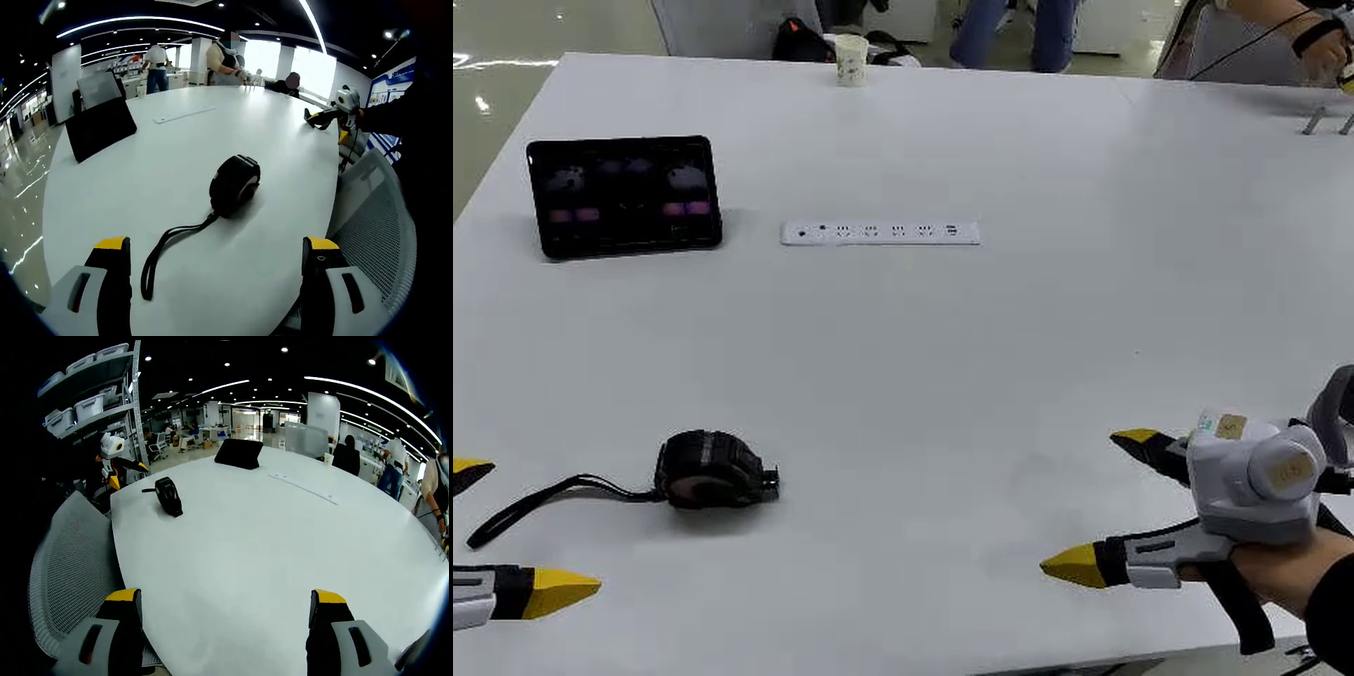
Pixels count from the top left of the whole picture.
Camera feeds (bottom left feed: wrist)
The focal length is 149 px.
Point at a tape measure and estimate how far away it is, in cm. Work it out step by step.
Position in the image: (167, 495)
Opposite edges: (160, 504), (175, 486)
Size in the image = sqrt((175 - 160)^2 + (504 - 486)^2) = 23 px
True size: about 6.0 cm
Depth = focal length * true size / size in the image = 149 * 6.0 / 23 = 38.9 cm
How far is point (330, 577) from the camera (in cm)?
19.1
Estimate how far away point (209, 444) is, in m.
4.049
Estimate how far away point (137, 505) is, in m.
0.412
